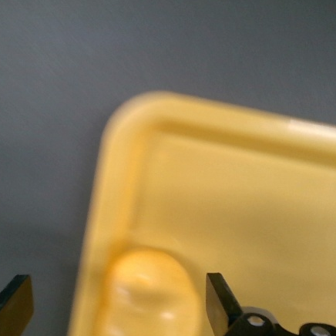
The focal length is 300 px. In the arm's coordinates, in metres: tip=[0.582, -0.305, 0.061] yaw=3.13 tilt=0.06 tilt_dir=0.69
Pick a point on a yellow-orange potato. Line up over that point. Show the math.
Yellow-orange potato: pixel (144, 303)
Spot straight below the gripper: (126, 264)
Error right in the picture ≈ 0.012 m
Error up in the picture ≈ -0.025 m
Picture right, in the arm's axes = (cos(yaw), sin(yaw)) = (cos(3.13), sin(3.13)) = (-1.000, 0.012)
Picture up, in the arm's axes = (-sin(yaw), cos(yaw)) = (-0.012, -1.000)
Move = error right × picture right + error up × picture up = 0.012 × (-1.000, 0.012) + (-0.025) × (-0.012, -1.000) = (-0.012, 0.025) m
Target = tip + move = (0.582, -0.305) + (-0.012, 0.025) = (0.570, -0.280) m
Length of the move = √((-0.012)² + 0.025²) = 0.028 m
Lined up before moving (within 0.02 m)? 0.028 ≥ 0.02, so no
